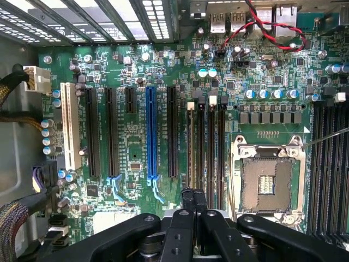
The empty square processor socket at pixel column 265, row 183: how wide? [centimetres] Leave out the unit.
4.9
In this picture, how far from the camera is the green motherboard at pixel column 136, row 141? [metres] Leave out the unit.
0.221
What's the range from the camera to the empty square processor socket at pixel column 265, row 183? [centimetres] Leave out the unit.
21.8
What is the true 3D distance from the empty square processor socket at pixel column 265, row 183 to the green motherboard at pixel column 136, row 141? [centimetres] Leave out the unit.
13.8
